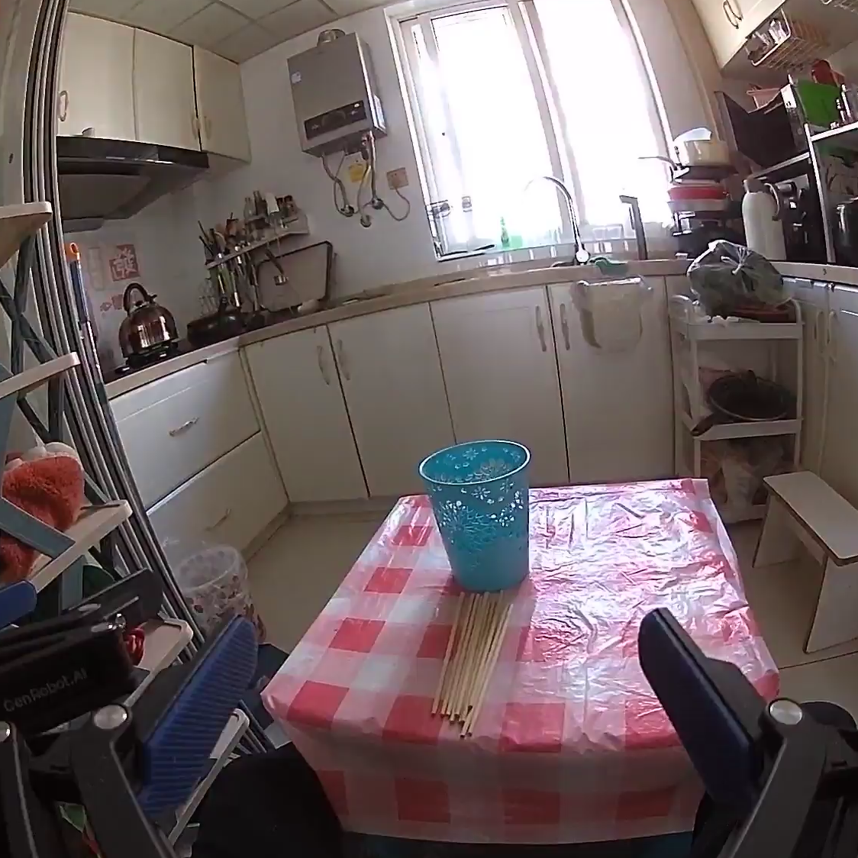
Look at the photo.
<question>Is the breadth of the blue basket smaller than 6 centimetres?</question>
<answer>no</answer>
<question>How much length does the blue basket have, in cm?</question>
<answer>19.5 centimetres</answer>
<question>What's farther from the viewpoint: the red-and-white checked cloth or the small white stool?</question>
<answer>the small white stool</answer>
